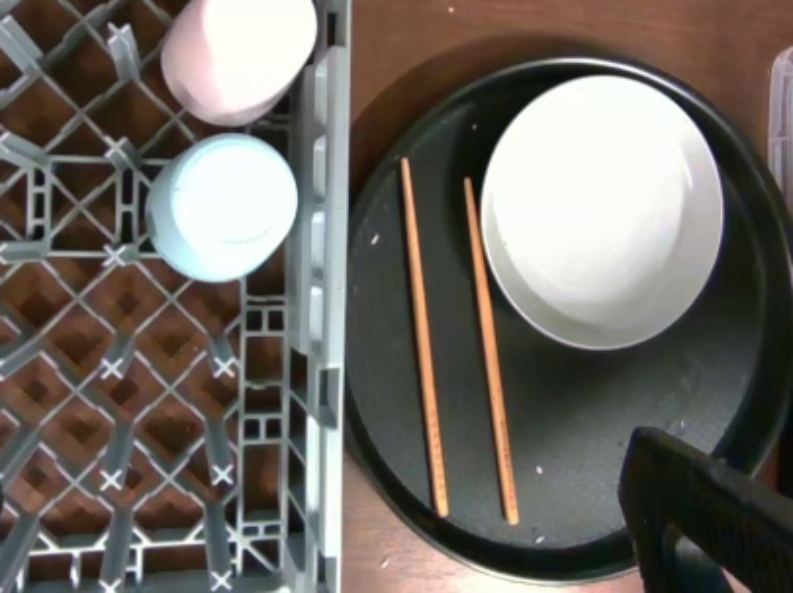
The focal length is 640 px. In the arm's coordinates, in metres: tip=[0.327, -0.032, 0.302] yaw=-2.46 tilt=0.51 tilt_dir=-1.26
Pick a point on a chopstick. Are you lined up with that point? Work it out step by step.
Chopstick: at (406, 181)
Where the gripper would land: (215, 304)
Gap right in the picture: about 0.123 m
Gap up in the picture: about 0.080 m
Picture right, in the arm's axes = (cos(yaw), sin(yaw)) = (cos(-2.46), sin(-2.46)) = (-0.777, -0.630)
Picture up, in the arm's axes = (-sin(yaw), cos(yaw)) = (0.630, -0.777)
Move = gap right * picture right + gap up * picture up = 0.123 * (-0.777, -0.630) + 0.080 * (0.630, -0.777) = (-0.045, -0.140) m
New position = tip + move = (0.327, -0.032) + (-0.045, -0.140) = (0.282, -0.172) m
Distance to move = sqrt((-0.045)^2 + (-0.140)^2) = 0.147 m
Lined up (within 0.02 m)? 0.147 >= 0.02, so no
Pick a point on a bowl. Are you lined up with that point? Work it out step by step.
Bowl: at (602, 184)
Where the gripper would land: (215, 304)
Gap right in the picture: about 0.271 m
Gap up in the picture: about 0.083 m
Picture right, in the arm's axes = (cos(yaw), sin(yaw)) = (cos(-2.46), sin(-2.46)) = (-0.777, -0.630)
Picture up, in the arm's axes = (-sin(yaw), cos(yaw)) = (0.630, -0.777)
Move = gap right * picture right + gap up * picture up = 0.271 * (-0.777, -0.630) + 0.083 * (0.630, -0.777) = (-0.158, -0.235) m
New position = tip + move = (0.327, -0.032) + (-0.158, -0.235) = (0.169, -0.267) m
Distance to move = sqrt((-0.158)^2 + (-0.235)^2) = 0.283 m
Lined up (within 0.02 m)? 0.283 >= 0.02, so no
